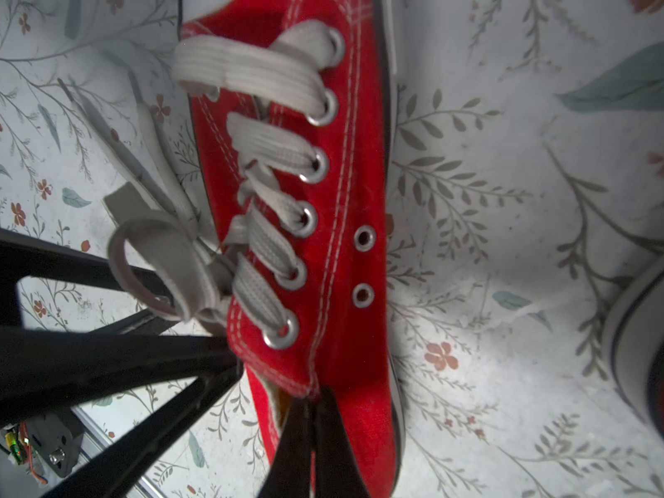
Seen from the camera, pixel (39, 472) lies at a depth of 27.0 cm.
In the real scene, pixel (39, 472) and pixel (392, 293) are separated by 40.2 cm, point to point.
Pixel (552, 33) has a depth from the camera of 10.0 cm.
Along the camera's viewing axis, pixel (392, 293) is 13.4 cm out.
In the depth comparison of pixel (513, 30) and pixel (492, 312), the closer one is pixel (513, 30).
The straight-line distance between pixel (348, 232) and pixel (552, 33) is 9.6 cm.
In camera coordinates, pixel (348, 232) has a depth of 8.9 cm.
